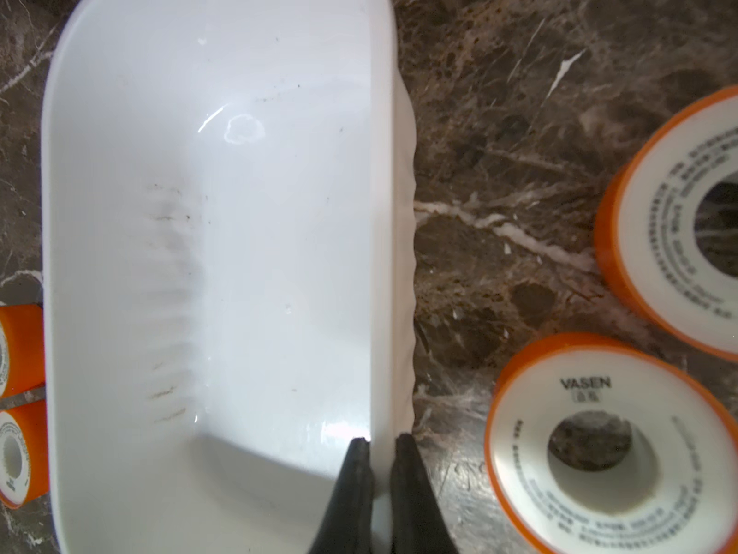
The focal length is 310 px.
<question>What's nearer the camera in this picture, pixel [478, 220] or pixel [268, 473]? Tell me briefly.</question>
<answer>That would be pixel [478, 220].</answer>
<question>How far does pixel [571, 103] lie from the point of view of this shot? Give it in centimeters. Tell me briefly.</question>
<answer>Depth: 11.6 cm.</answer>
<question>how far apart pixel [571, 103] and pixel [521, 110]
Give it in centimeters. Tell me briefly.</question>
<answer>roughly 1.7 cm</answer>
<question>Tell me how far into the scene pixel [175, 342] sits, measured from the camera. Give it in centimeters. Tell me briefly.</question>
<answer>The depth is 17.8 cm.</answer>
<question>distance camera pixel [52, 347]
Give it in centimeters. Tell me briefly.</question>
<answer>Close to 14.3 cm.</answer>
